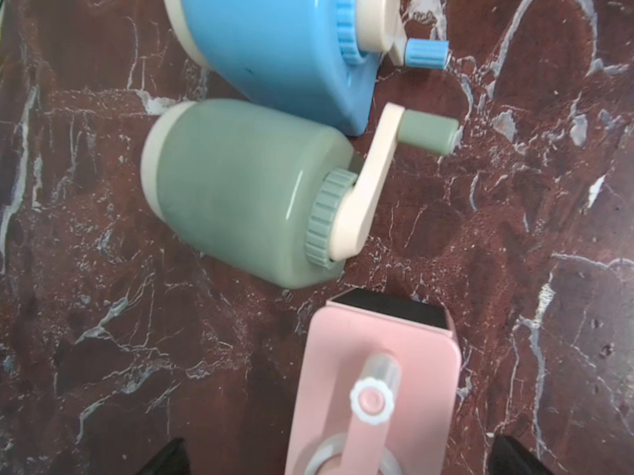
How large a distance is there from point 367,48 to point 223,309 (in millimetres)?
154

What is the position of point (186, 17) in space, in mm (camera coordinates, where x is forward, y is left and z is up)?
(130, 46, 74)

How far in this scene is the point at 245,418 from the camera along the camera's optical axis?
0.201 meters

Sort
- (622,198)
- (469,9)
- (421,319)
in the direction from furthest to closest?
1. (469,9)
2. (622,198)
3. (421,319)

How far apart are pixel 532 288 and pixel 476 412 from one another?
0.211ft

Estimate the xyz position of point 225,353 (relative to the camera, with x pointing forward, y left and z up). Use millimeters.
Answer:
(207, 55, -67)

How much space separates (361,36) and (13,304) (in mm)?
306

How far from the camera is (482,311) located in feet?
0.527

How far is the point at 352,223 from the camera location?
0.377 feet

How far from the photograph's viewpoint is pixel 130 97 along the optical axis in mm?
238

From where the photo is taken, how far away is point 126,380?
232mm

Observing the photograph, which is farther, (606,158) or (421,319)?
(606,158)

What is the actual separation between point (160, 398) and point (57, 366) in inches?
3.57

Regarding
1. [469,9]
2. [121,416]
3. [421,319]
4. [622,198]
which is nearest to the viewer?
[421,319]

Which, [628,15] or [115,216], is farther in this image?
[115,216]

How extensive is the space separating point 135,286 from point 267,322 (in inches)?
3.82

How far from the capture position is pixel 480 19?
167 mm

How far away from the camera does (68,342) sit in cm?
25.0

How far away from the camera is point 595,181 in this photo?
0.483 ft

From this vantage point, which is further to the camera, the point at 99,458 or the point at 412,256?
the point at 99,458

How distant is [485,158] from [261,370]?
0.538 ft

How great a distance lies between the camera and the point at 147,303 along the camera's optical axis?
228 millimetres

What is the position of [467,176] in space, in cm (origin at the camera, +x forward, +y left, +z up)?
(16.6, -7.6, 2.8)
